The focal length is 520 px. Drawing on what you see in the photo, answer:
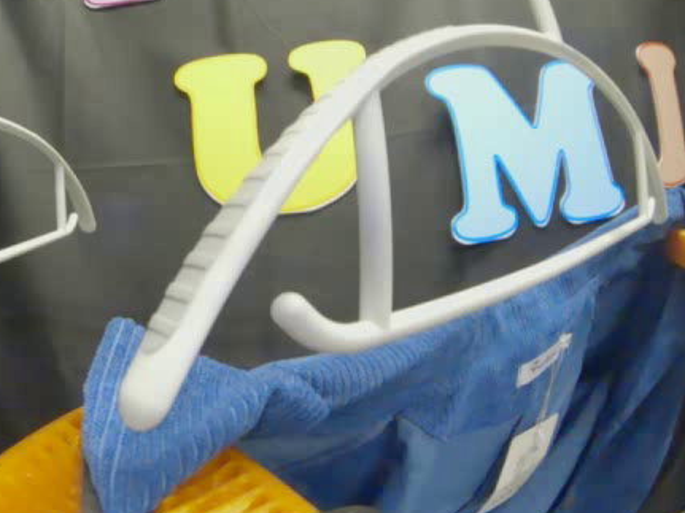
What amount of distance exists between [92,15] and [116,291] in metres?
0.60

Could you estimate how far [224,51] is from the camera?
80.4 cm

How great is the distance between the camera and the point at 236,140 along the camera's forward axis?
799 millimetres

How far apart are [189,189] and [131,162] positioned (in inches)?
4.75

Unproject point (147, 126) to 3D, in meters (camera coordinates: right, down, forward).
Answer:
(-0.331, -0.254, 0.795)

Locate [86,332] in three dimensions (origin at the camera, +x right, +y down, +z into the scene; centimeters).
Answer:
(-43.1, 16.8, 80.9)

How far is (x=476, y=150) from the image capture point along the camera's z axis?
2.618 ft

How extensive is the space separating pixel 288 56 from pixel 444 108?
290 mm

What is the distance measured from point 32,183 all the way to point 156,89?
304mm

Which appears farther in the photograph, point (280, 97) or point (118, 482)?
point (280, 97)

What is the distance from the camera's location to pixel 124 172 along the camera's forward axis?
2.615 feet

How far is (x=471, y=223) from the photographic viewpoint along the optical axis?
2.659 ft

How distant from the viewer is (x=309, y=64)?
79.4 centimetres

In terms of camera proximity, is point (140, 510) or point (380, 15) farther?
point (380, 15)

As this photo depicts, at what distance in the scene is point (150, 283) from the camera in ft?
2.67

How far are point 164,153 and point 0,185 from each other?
0.33 meters

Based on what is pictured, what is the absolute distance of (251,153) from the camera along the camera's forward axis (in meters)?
0.80

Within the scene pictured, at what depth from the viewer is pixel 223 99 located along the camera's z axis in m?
0.79

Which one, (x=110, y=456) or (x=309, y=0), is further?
(x=309, y=0)

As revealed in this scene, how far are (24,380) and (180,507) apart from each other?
0.92 metres

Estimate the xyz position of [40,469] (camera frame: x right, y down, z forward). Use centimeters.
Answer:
(-6.3, 6.3, 9.9)
